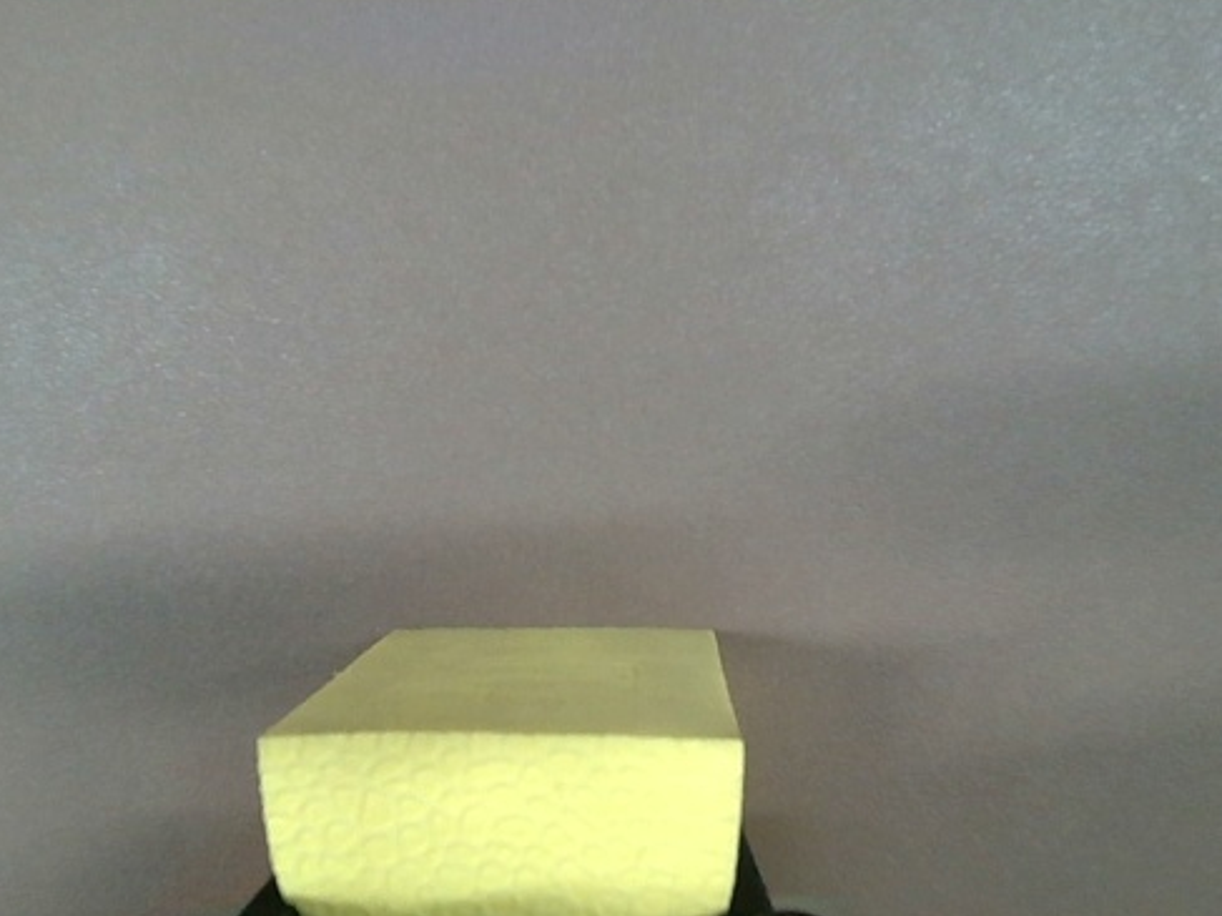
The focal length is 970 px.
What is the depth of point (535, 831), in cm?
11.6
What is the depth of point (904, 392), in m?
0.170
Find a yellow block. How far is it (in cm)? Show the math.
Position in the image: (505, 809)
Endpoints: (272, 858), (733, 858)
Apparent size = 733 - 272 = 461 px
Physical size ≈ 5.7 cm
Depth = focal length · physical size / apparent size = 970 · 5.7 / 461 = 12.0 cm
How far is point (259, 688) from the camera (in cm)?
18.6
